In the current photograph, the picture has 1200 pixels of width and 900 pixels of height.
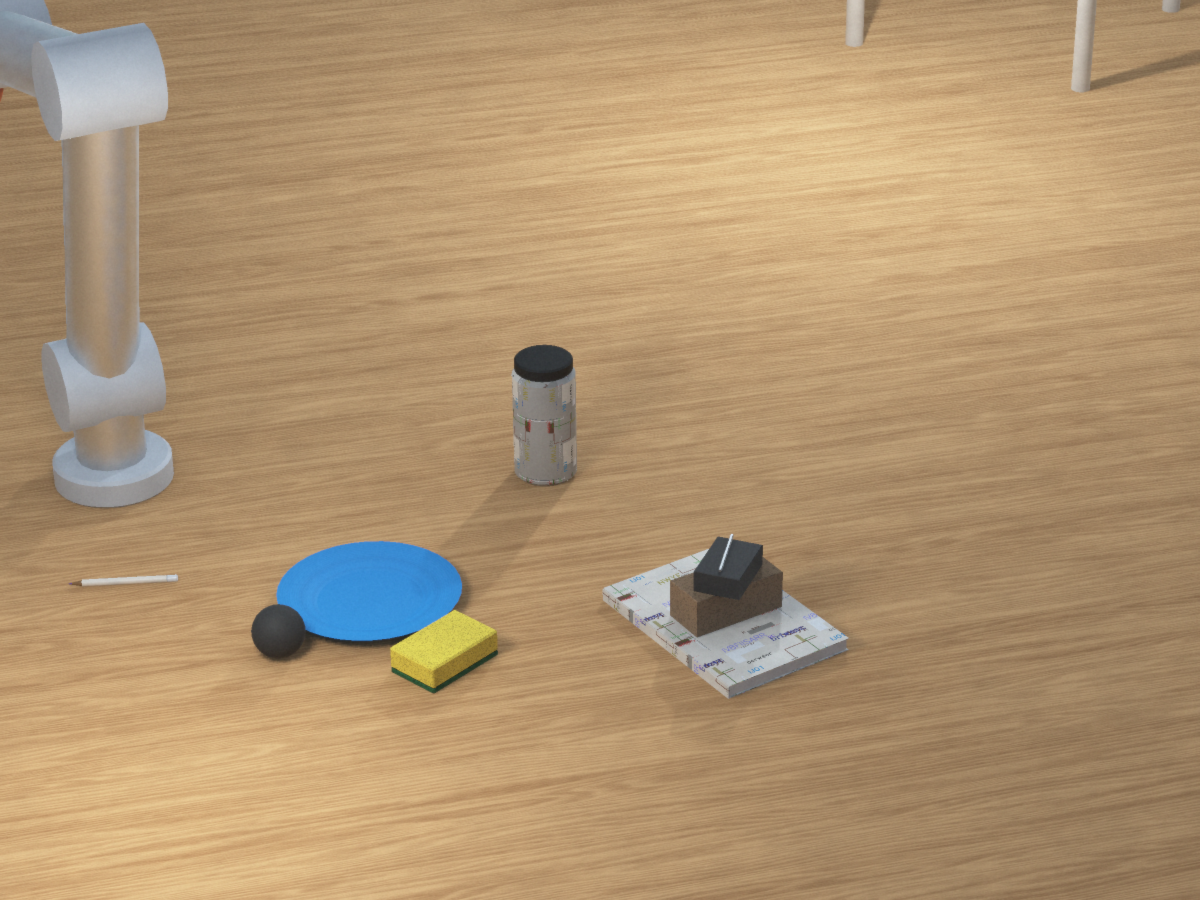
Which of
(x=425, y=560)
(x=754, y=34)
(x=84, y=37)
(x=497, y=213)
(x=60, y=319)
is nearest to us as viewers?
(x=84, y=37)

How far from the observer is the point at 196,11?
465.8cm

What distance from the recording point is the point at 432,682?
2.946 m

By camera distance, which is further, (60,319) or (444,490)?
(60,319)

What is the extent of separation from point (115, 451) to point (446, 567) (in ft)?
1.411

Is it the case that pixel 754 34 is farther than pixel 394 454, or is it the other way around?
pixel 754 34

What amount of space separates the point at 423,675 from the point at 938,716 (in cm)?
52.8

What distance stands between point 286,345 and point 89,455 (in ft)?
1.374

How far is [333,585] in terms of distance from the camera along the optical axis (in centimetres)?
312.9

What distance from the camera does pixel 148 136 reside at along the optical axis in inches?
165.99

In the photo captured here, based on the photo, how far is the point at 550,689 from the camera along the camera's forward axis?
295.8 centimetres

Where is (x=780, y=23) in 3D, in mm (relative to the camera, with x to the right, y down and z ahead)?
(289, -682, 4586)

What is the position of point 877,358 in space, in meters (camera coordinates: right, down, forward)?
(0.347, -0.114, 3.586)

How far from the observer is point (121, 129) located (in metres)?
2.993

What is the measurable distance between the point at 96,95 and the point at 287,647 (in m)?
0.602

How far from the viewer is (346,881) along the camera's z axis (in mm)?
2686

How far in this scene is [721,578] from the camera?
2985mm
